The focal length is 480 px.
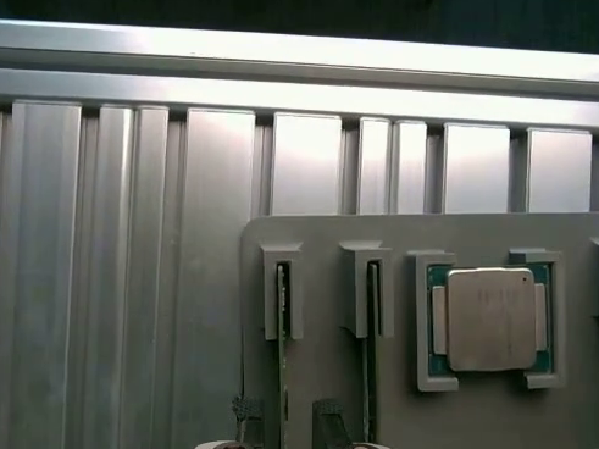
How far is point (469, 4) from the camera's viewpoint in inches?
45.43

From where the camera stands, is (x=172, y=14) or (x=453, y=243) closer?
(x=453, y=243)

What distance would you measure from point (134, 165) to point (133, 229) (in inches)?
1.17

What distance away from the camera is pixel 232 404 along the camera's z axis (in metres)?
0.21

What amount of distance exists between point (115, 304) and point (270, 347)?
2.86 inches

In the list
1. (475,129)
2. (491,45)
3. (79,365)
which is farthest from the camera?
(491,45)

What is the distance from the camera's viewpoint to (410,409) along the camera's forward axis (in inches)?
8.46

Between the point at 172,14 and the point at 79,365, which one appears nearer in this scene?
the point at 79,365

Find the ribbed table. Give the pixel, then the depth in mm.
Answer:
(59, 301), 208 mm

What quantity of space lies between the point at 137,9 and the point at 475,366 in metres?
1.10

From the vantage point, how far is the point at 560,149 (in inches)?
9.27

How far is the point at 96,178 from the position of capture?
214mm

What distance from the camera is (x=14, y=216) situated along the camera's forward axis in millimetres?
208

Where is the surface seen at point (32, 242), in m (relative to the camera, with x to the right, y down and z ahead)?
(-0.121, 0.008, 0.208)

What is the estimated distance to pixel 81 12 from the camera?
1.04 m

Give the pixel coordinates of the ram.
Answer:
(283, 349)

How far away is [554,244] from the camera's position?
0.23 m

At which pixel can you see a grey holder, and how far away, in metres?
[460, 445], 0.217 metres

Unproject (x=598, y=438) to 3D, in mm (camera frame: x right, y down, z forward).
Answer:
(136, 98, 225)

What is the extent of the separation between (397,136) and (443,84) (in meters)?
0.03
